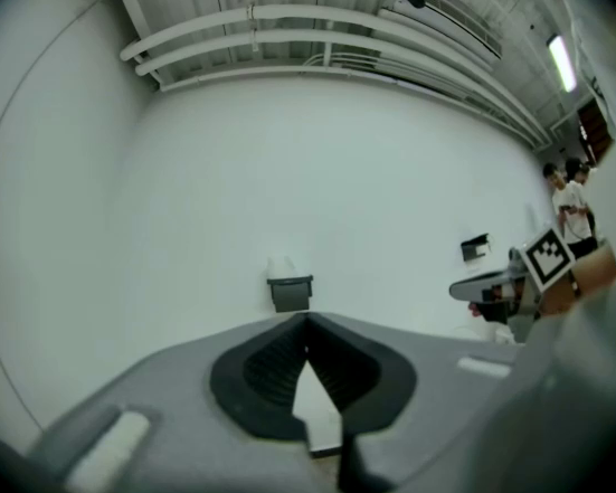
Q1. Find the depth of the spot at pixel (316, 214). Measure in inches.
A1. The depth is 35.4 inches.

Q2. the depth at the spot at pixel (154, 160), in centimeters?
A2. 82.6 centimeters.

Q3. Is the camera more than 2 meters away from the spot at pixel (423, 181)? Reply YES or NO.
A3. NO

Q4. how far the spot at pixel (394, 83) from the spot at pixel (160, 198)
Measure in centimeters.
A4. approx 224.6 centimeters

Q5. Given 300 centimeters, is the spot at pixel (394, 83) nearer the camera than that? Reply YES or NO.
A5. YES

